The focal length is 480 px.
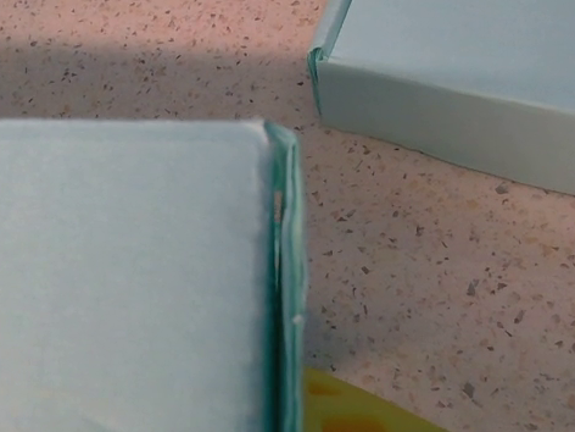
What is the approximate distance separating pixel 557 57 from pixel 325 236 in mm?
88

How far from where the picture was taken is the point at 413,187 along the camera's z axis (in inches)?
6.78

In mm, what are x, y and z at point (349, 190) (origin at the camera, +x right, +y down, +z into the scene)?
(22, -9, 175)

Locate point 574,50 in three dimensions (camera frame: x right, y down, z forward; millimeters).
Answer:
(79, -46, 135)

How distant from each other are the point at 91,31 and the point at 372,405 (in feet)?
0.691

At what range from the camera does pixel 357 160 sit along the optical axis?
178 mm

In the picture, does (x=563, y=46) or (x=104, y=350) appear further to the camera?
(x=563, y=46)

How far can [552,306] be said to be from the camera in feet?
0.504

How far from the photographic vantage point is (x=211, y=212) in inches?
2.48

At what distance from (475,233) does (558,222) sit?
27mm

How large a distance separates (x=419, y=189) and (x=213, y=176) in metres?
0.121

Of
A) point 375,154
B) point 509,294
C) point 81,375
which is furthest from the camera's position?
point 375,154

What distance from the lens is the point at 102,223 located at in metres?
0.061

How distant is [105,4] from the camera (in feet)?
0.724

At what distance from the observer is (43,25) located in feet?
0.731

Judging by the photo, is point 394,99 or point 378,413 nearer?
point 378,413

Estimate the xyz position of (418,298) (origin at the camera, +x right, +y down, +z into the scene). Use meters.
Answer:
(0.043, 0.027, 0.160)

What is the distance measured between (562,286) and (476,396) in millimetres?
45

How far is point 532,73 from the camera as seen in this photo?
0.135 metres

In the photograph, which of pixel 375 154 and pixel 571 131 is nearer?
pixel 571 131

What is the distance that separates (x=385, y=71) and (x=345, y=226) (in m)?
0.055

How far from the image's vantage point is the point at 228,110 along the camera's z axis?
0.633 ft

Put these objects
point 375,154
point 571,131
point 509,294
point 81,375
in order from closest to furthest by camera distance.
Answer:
point 81,375 < point 571,131 < point 509,294 < point 375,154
